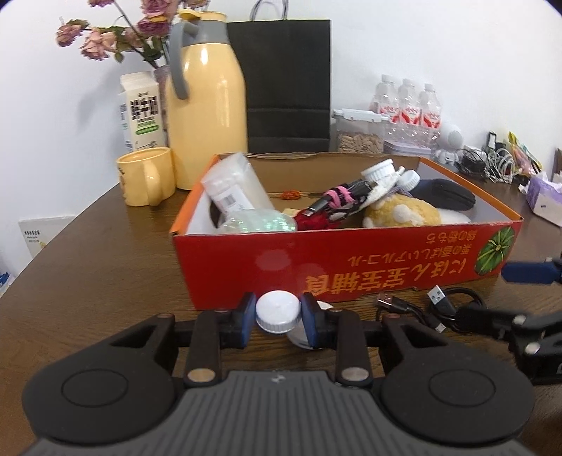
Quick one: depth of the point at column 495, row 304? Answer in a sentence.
The z-distance from the camera to the point at column 495, row 304 is 18.4 cm.

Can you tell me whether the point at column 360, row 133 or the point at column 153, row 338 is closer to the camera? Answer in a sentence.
From the camera's viewpoint, the closer of the point at column 360, row 133 and the point at column 153, row 338 is the point at column 153, row 338.

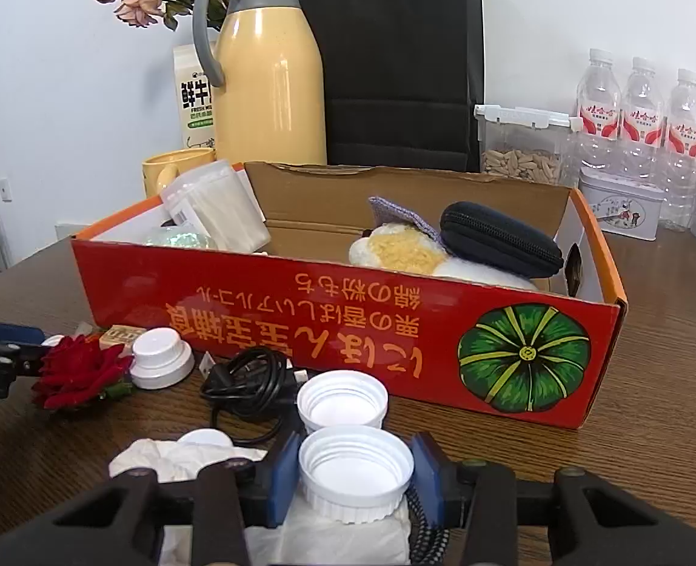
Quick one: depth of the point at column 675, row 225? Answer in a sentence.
The z-distance from the camera to the point at column 675, row 225 is 49.9 cm.

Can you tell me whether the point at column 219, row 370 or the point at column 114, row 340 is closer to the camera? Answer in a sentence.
From the camera's viewpoint, the closer of the point at column 219, row 370 and the point at column 114, row 340 is the point at column 219, row 370.

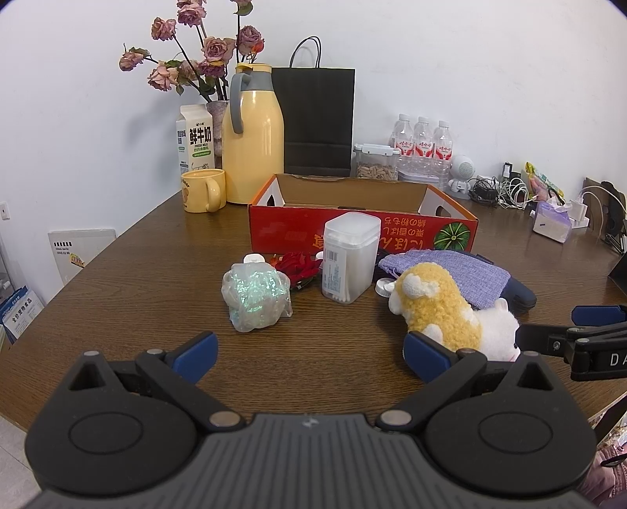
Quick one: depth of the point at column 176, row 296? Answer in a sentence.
The z-distance from the camera to the point at column 176, row 296 is 31.5 cm.

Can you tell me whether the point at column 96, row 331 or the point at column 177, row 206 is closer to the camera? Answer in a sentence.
From the camera's viewpoint, the closer of the point at column 96, row 331 and the point at column 177, row 206 is the point at column 96, row 331.

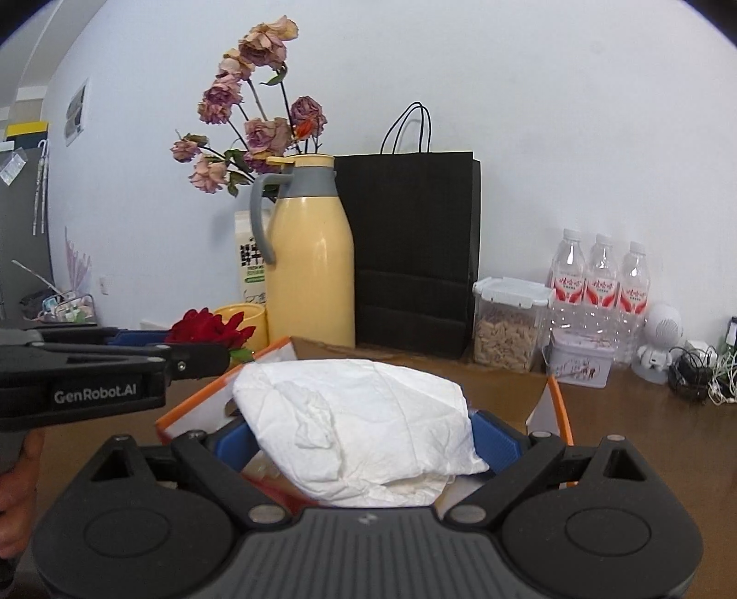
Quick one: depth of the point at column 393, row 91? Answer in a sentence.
The z-distance from the camera to the point at column 393, row 91 is 54.9 cm.

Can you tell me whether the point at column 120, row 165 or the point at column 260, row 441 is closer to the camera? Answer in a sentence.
From the camera's viewpoint, the closer of the point at column 120, row 165 and the point at column 260, row 441 is the point at column 260, row 441.

